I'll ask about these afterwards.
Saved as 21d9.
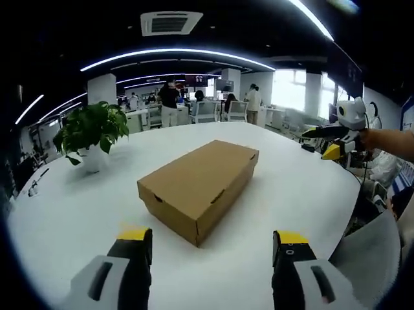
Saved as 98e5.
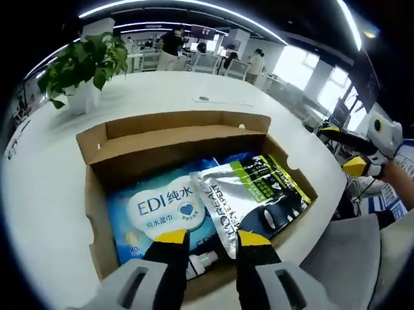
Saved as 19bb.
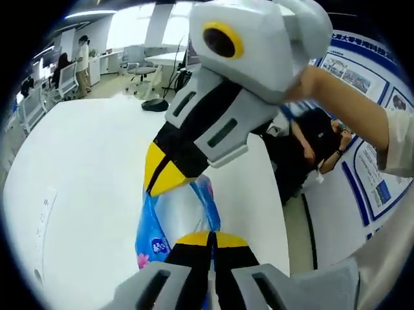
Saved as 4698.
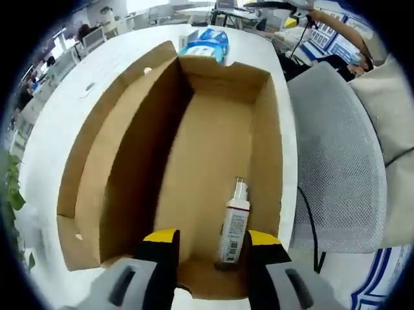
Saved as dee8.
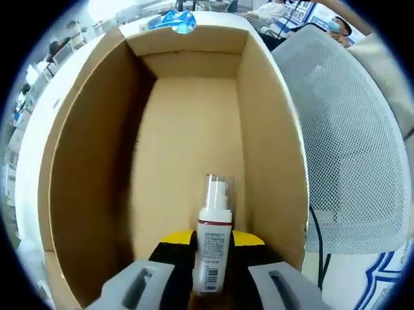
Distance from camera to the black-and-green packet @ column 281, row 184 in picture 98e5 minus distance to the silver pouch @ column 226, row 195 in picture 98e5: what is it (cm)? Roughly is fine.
3 centimetres.

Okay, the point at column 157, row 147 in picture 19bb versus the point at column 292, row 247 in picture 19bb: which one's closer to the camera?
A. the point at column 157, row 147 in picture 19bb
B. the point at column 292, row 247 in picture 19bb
A

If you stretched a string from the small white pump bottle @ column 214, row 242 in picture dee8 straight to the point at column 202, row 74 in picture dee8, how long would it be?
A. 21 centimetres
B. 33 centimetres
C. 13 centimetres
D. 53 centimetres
A

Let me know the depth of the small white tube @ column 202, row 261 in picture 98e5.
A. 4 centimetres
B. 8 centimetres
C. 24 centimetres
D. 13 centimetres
D

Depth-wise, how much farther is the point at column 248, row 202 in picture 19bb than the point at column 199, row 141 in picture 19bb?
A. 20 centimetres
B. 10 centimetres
A

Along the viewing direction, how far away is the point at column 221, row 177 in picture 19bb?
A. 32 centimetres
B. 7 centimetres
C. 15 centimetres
A

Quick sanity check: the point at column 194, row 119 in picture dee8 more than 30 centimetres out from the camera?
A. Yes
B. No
B

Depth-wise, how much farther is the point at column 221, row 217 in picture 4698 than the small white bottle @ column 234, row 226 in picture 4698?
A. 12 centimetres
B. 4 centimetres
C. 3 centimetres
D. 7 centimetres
C

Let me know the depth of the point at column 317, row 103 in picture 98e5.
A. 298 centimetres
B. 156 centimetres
A

